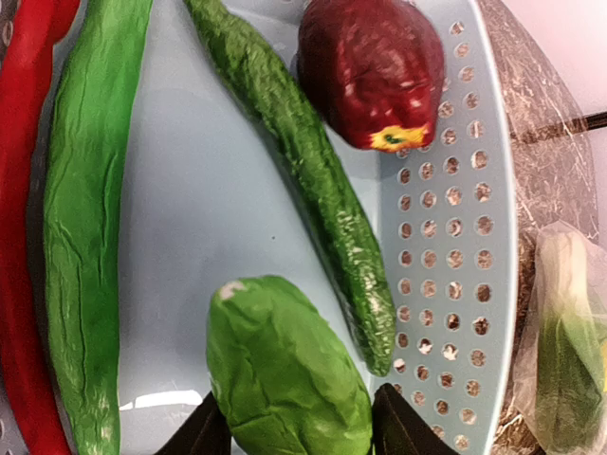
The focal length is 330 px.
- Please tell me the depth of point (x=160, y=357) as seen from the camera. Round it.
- Around 12 centimetres
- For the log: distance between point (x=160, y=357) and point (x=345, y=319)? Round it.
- Around 9 centimetres
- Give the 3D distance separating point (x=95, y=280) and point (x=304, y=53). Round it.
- Around 12 centimetres
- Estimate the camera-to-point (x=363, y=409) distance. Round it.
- Around 7 centimetres
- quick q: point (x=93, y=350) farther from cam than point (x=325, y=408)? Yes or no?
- Yes
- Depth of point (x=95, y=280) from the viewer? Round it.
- Around 10 centimetres
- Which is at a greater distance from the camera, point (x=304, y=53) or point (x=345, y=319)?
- Point (x=345, y=319)
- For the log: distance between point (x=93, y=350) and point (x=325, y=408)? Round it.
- Around 9 centimetres
